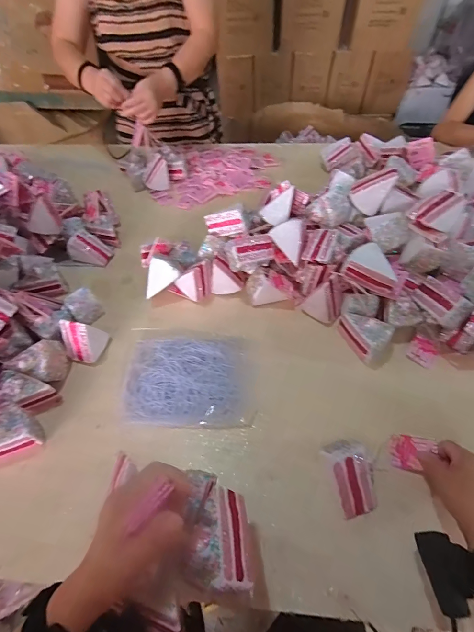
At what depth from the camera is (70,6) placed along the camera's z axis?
37.14 inches

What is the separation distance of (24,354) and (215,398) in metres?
0.337

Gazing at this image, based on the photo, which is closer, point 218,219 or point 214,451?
point 214,451

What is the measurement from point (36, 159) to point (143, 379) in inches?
33.29

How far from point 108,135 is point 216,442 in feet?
4.026

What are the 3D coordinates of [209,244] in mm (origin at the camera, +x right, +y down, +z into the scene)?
(-59, -155, 684)

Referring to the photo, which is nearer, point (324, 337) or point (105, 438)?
point (105, 438)

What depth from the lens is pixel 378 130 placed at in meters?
1.611

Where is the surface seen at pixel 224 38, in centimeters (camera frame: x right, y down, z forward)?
(-8.1, -178.4, 203.4)

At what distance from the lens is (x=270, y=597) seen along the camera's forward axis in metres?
0.382

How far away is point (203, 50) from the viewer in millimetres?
951

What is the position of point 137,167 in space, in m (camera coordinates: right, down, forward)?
(-0.294, -0.438, 0.933)

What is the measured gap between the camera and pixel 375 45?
6.570 ft

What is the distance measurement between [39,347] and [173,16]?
3.326ft

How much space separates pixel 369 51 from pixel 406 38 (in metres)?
0.237

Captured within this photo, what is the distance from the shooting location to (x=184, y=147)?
1.109 meters

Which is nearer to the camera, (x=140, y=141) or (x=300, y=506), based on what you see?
(x=300, y=506)

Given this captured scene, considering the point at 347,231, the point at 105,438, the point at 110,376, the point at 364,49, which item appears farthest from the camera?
the point at 364,49

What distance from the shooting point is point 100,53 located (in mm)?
1066

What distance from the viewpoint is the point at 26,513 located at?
0.473m

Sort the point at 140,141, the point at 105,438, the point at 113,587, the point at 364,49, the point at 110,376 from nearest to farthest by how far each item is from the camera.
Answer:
1. the point at 113,587
2. the point at 105,438
3. the point at 110,376
4. the point at 140,141
5. the point at 364,49

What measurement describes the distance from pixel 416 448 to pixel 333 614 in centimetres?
23.4

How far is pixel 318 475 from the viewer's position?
471 millimetres
